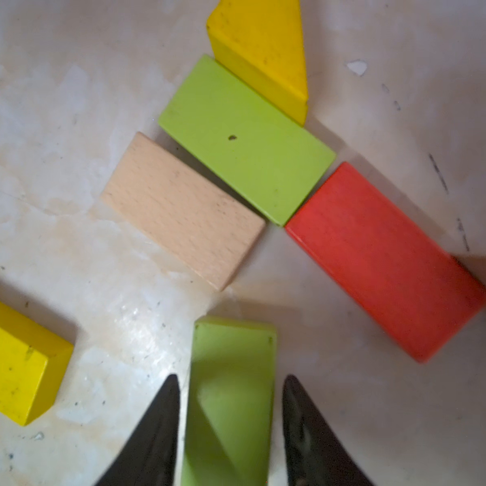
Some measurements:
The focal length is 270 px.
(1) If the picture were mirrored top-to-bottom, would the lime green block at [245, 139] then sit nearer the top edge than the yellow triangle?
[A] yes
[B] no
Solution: [A]
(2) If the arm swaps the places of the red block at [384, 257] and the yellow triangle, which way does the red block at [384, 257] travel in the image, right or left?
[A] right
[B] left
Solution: [B]
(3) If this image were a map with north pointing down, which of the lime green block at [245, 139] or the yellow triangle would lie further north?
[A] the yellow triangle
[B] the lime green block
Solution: [B]
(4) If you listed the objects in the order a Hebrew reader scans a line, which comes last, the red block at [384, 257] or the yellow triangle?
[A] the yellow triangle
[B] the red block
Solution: [A]
